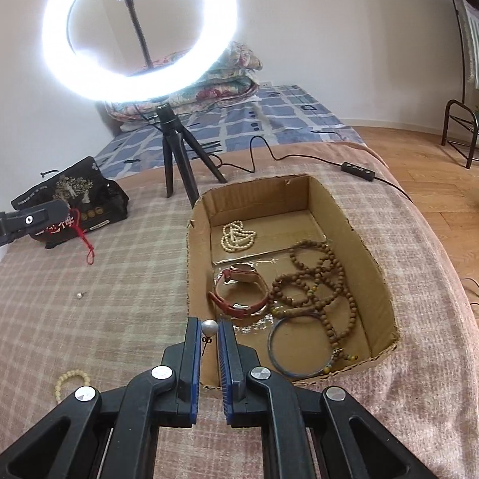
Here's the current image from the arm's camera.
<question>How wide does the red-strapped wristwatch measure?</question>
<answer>5.9 centimetres.</answer>
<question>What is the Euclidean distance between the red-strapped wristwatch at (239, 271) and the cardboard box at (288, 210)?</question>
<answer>14.3 centimetres.</answer>
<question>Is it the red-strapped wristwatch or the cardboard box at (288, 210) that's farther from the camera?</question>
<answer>The cardboard box.</answer>
